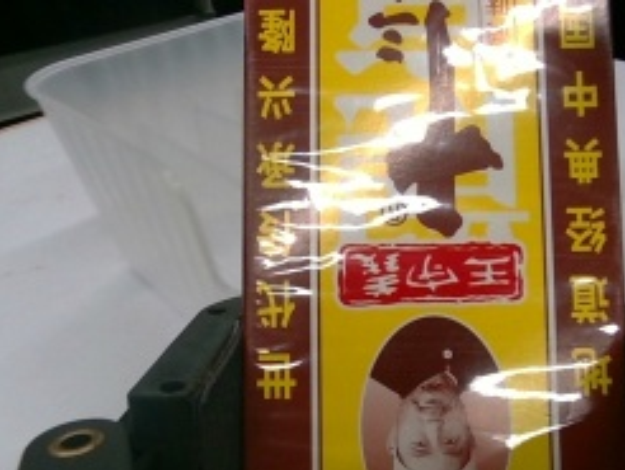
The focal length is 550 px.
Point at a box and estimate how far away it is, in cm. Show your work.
Position in the image: (435, 417)
Opposite edges: (245, 304), (623, 304)
Apparent size = 623 - 245 = 378 px
Actual size ~ 5.4 cm
Distance = focal length * actual size / apparent size = 550 * 5.4 / 378 = 7.9 cm
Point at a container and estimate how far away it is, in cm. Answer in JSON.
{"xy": [141, 100], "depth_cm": 24.9}
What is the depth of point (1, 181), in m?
0.342
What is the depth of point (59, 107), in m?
0.197
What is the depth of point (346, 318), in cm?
7.8
